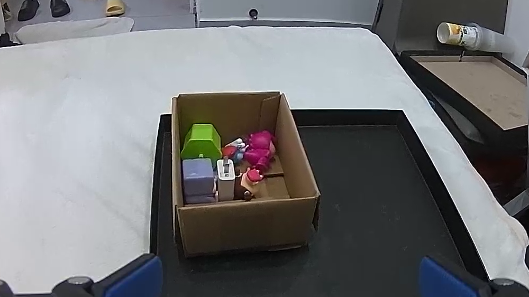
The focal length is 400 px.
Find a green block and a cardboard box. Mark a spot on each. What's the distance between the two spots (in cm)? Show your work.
Green block: at (201, 141), depth ≈ 50.9 cm
Cardboard box: at (281, 220), depth ≈ 41.9 cm
Gap across the image ≈ 13.9 cm
Depth gap = 50.9 - 41.9 = 9.0 cm
Distance = sqrt(gap across the image^2 + depth gap^2) = sqrt(13.9^2 + 9.0^2) = 16.6 cm
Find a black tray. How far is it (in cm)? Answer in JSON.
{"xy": [390, 212], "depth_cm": 54.4}
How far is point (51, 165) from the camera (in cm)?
51.8
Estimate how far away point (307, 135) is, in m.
0.64
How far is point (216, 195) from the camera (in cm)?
49.4
